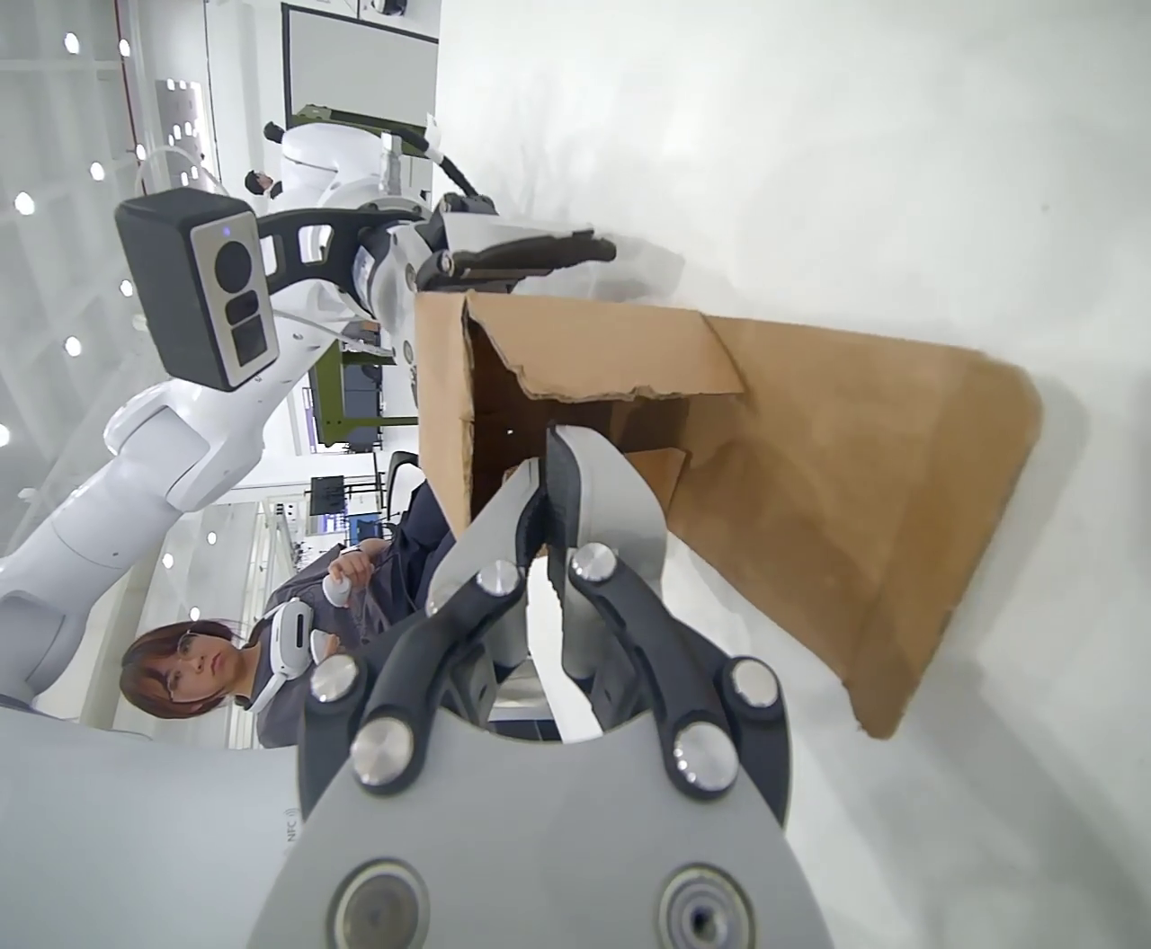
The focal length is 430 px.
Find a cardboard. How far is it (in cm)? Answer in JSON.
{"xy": [849, 473], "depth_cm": 9.7}
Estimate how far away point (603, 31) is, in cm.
16.9
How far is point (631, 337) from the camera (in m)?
0.122
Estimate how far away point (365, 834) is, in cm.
4.7
